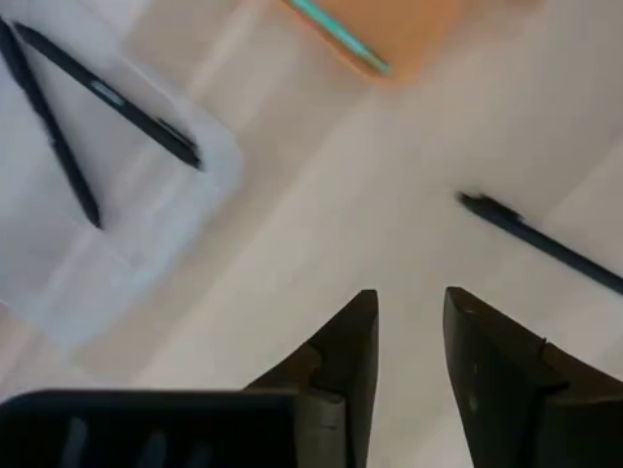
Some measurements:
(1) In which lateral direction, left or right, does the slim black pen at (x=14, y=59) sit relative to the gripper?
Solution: Left.
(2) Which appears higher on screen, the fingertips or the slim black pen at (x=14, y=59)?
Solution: The slim black pen at (x=14, y=59).
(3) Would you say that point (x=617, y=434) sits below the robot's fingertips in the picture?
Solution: Yes.
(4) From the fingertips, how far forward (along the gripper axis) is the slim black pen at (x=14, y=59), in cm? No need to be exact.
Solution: Approx. 19 centimetres.
